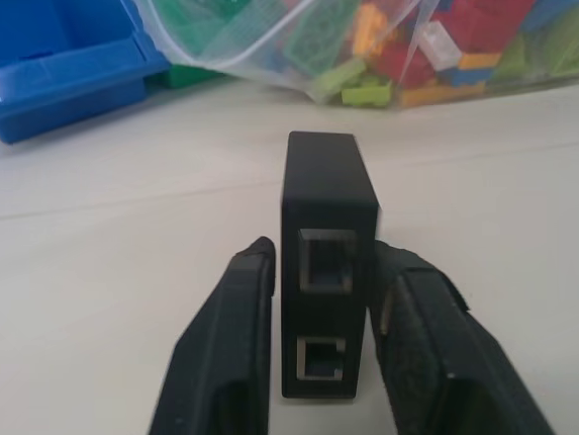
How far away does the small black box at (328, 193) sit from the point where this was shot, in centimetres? around 8.4 centimetres
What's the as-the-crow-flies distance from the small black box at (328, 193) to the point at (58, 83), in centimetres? around 24.0 centimetres
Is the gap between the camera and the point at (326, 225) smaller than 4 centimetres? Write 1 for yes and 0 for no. 0
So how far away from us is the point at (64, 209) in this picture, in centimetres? around 19.2 centimetres
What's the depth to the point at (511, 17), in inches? around 9.9 inches
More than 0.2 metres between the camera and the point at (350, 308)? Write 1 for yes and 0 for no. 0
